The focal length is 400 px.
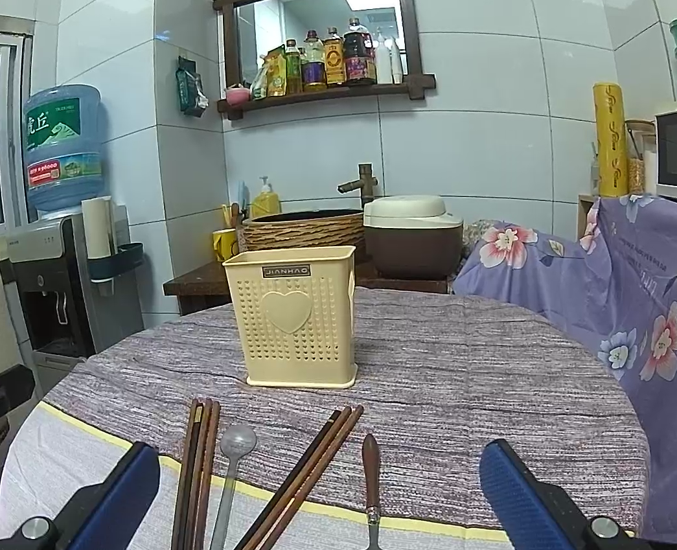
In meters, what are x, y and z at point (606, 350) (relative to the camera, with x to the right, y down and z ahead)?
(0.651, 0.158, 0.791)

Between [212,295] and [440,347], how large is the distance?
2.495ft

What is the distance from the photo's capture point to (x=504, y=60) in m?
1.15

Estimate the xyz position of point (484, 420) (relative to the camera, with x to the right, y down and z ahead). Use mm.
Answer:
(149, 141, 360)

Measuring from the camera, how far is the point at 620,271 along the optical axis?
0.84 meters

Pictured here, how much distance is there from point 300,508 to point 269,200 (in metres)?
1.24

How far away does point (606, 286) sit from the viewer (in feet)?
2.72

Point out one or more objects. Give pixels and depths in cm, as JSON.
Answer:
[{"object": "grey spoon", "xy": [230, 492], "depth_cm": 28.0}, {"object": "cream perforated utensil holder", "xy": [295, 327], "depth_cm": 44.0}, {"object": "wooden-handled spoon", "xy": [373, 528], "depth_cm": 24.1}]

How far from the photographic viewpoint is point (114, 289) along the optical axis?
3.580 ft

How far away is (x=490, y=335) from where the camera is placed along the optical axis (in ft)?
1.83

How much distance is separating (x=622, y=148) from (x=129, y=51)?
5.039 ft

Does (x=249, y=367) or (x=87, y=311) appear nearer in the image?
(x=249, y=367)

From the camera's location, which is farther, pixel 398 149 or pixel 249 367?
pixel 398 149

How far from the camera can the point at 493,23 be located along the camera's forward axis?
44.08 inches

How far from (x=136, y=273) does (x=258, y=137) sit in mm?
662

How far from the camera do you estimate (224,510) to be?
10.28 inches

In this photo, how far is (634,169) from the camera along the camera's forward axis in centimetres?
91.3
